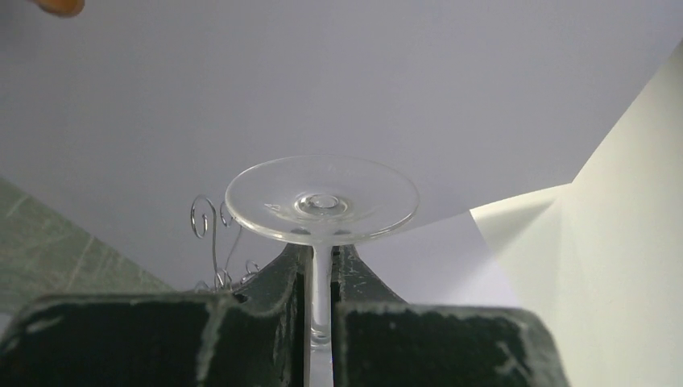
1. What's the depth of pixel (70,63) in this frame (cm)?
43.8 cm
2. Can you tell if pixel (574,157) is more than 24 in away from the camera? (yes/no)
Yes
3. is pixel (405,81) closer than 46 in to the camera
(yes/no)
Yes
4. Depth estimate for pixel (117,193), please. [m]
0.627 m
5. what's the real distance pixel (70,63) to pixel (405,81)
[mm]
483 mm
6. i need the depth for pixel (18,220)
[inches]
21.1 in
